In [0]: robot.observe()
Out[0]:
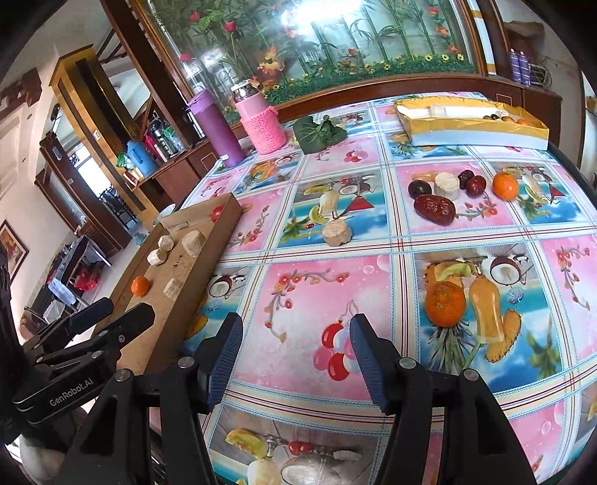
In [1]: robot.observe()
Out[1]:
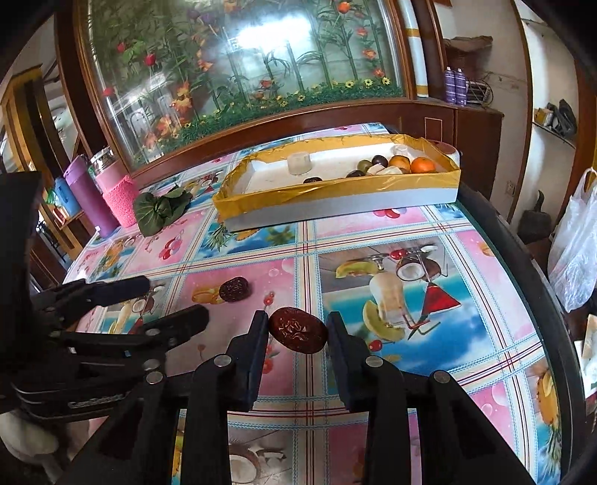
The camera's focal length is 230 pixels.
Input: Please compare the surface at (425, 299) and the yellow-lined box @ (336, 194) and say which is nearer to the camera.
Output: The surface at (425, 299)
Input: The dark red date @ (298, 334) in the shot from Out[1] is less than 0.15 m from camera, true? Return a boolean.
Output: True
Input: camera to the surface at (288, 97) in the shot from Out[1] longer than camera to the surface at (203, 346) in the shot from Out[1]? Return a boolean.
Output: True
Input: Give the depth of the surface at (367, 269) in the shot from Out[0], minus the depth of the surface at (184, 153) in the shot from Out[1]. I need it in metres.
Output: -0.916 m
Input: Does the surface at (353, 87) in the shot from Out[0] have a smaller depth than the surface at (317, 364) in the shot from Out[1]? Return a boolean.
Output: False
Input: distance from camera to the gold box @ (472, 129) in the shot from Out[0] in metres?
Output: Approx. 0.226 m
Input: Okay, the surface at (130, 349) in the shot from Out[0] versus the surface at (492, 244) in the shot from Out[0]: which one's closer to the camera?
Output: The surface at (492, 244) in the shot from Out[0]
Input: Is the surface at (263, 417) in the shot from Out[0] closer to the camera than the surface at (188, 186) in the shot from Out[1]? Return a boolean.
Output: True
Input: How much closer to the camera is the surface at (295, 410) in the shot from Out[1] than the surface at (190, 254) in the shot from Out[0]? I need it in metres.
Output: 0.183 m
